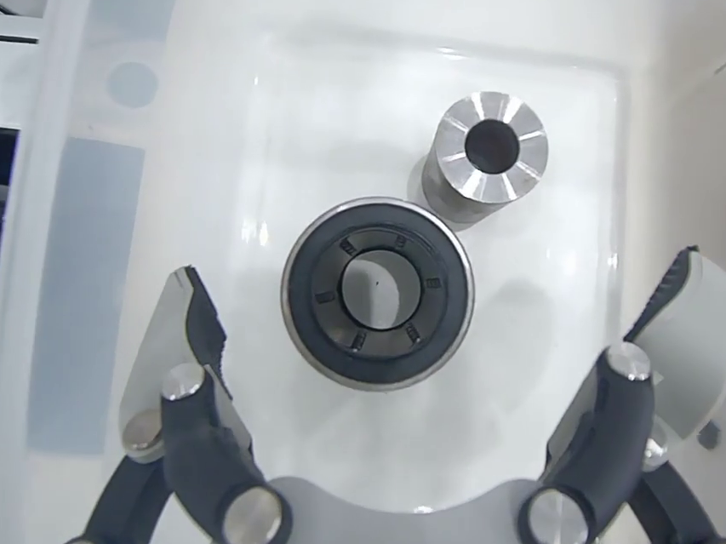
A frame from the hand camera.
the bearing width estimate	5.0 centimetres
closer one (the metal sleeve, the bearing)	the bearing
